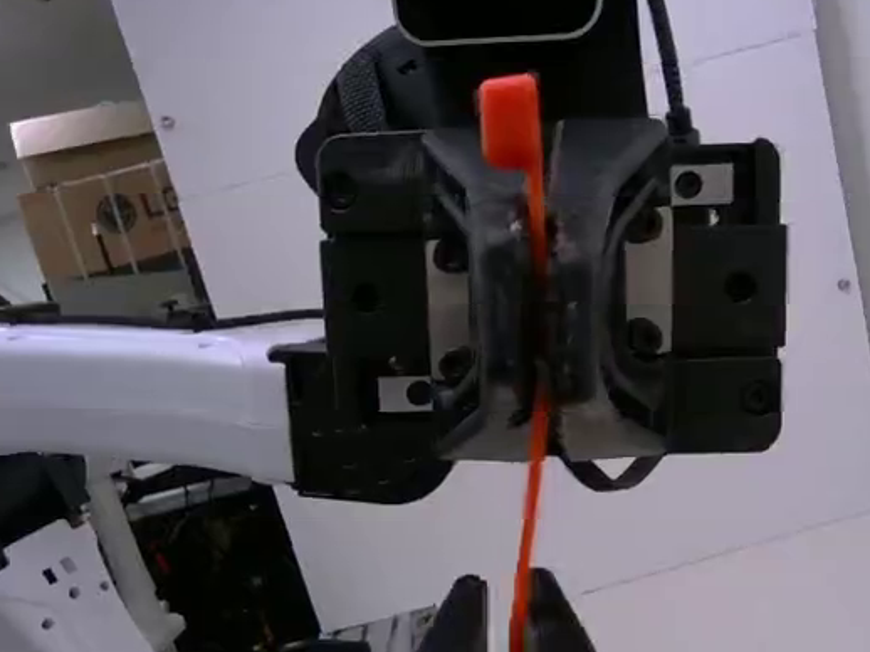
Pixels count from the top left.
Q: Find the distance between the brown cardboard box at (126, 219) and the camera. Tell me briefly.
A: About 254.3 centimetres.
